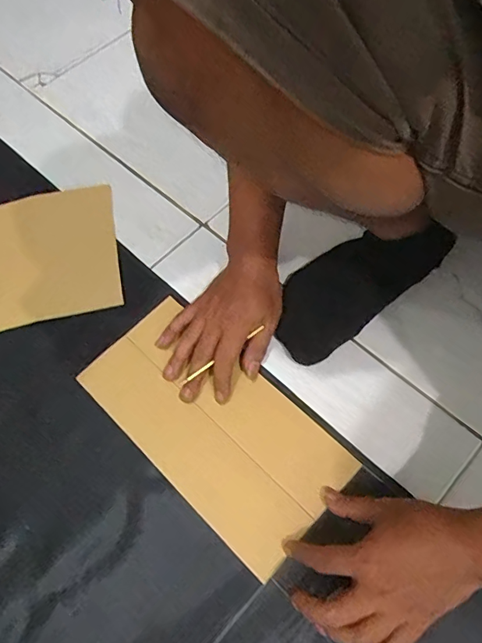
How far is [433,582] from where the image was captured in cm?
34.1

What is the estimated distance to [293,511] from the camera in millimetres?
432

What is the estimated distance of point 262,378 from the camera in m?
0.490

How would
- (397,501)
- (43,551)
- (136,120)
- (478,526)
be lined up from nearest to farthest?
(478,526) → (397,501) → (43,551) → (136,120)

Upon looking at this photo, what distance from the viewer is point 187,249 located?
578mm

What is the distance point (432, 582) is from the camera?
34.1 cm

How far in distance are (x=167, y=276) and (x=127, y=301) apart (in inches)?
2.26

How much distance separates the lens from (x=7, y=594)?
0.425m

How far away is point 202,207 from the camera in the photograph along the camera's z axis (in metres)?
0.620

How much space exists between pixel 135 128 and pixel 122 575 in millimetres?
589

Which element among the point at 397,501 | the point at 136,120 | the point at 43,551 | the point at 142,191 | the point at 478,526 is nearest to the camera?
the point at 478,526

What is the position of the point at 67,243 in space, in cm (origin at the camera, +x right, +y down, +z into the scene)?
(-22.5, -10.2, 59.8)

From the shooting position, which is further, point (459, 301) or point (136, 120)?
point (136, 120)

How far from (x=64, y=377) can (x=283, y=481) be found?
26.3 cm

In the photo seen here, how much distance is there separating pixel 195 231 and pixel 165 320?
5.19 inches

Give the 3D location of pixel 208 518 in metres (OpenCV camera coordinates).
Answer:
(-0.031, 0.186, 0.435)

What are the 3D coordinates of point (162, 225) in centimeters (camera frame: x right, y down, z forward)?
(-10.1, -12.3, 58.9)

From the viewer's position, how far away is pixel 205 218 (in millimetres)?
619

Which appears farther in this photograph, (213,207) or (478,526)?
(213,207)

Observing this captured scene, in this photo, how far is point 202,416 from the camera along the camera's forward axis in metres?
0.479

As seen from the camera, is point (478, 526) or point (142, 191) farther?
point (142, 191)

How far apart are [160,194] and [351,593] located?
1.629 ft
